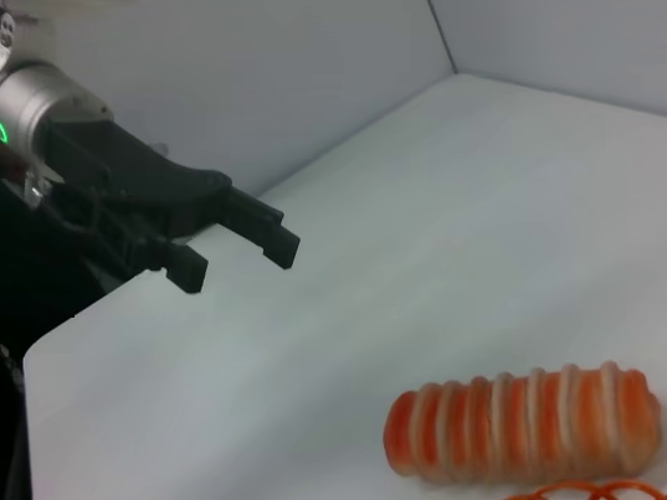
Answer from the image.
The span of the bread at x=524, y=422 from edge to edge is 0.05 m.
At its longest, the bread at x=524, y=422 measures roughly 0.14 m.
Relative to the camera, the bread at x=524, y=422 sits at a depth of 0.37 m.
